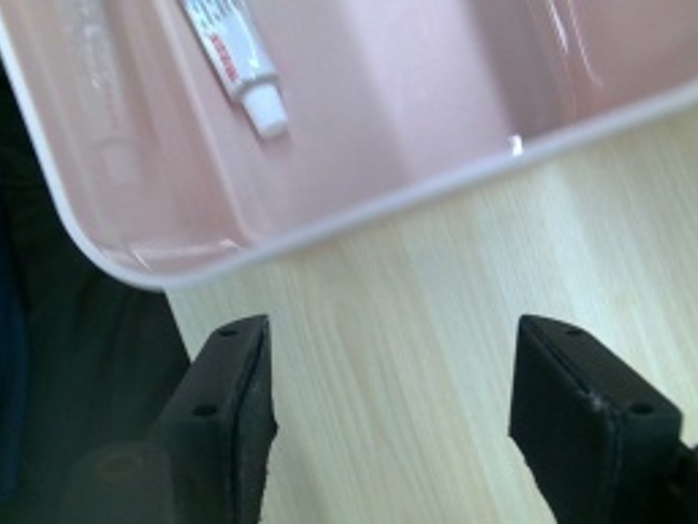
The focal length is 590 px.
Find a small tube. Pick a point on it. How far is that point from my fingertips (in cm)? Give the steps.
Where the fingertips would meet: at (387, 359), depth ≈ 11.2 cm
Small tube: at (232, 50), depth ≈ 23.5 cm
Ahead = object depth - fingertip depth = 23.5 - 11.2 = 12.3 cm
Right of the fingertips ≈ -5.2 cm
Down from the fingertips ≈ -11.6 cm
Distance = sqrt(ahead^2 + right^2 + down^2) = sqrt(12.3^2 + (-5.2)^2 + (-11.6)^2) = 17.7 cm
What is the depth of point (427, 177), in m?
0.25
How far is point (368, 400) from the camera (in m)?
0.26
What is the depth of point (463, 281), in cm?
25.3
